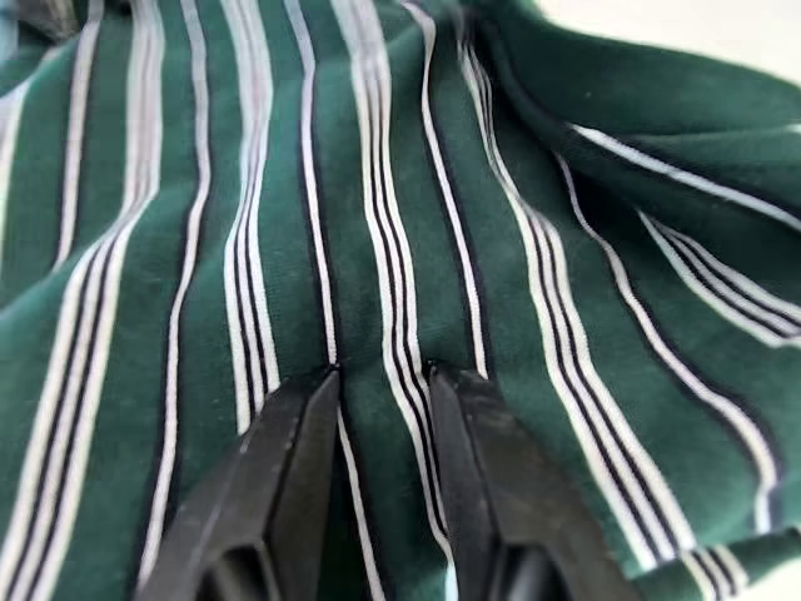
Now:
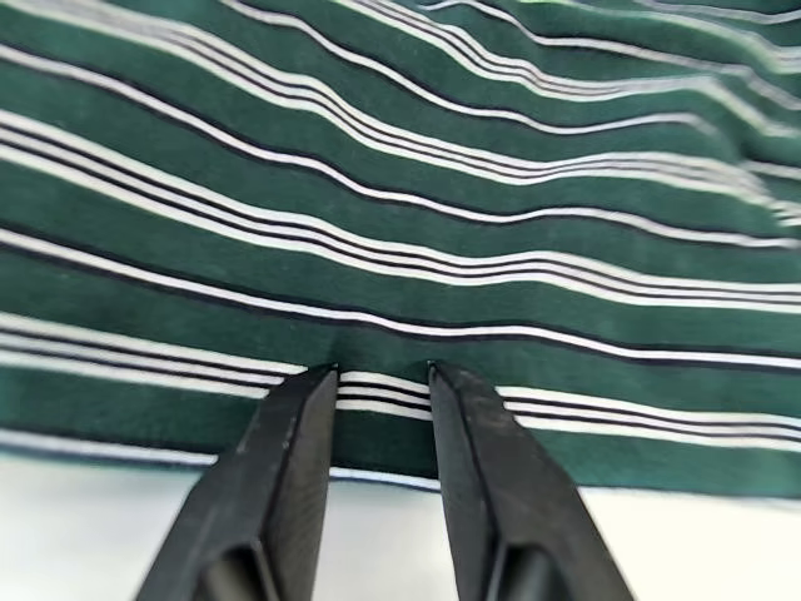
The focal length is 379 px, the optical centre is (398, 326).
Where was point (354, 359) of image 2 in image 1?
moved
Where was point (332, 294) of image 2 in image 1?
moved
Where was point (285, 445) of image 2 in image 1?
on the gripper
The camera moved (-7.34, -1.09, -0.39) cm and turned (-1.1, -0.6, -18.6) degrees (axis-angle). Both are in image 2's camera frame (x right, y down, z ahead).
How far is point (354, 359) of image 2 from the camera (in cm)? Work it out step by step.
Match in image 1: it moved, so can't triangulate
Depth by eye ≈ 10.1 cm
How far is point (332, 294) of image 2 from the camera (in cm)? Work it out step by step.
Match in image 1: it moved, so can't triangulate
Depth by eye ≈ 10.5 cm
